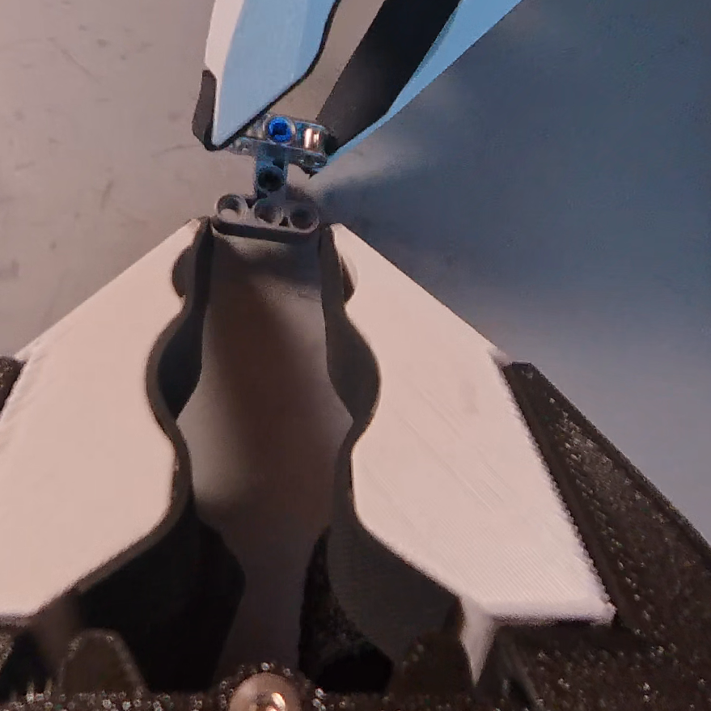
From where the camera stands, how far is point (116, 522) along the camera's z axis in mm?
70

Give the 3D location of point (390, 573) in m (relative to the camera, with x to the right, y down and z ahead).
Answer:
(0.003, 0.023, 0.073)

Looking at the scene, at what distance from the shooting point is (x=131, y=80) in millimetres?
151

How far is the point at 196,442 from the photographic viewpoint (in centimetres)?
14.2

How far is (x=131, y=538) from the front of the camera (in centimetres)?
6.9

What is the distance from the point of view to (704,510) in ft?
0.572

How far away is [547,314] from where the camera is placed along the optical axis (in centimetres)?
17.2

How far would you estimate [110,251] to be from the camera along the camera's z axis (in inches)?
5.63

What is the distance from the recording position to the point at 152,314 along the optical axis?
10.1cm

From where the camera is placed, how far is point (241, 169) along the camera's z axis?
0.510 ft

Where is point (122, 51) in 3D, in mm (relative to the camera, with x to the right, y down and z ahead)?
(-59, -76, 151)

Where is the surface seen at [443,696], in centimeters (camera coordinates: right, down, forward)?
(0.7, 2.9, 6.1)
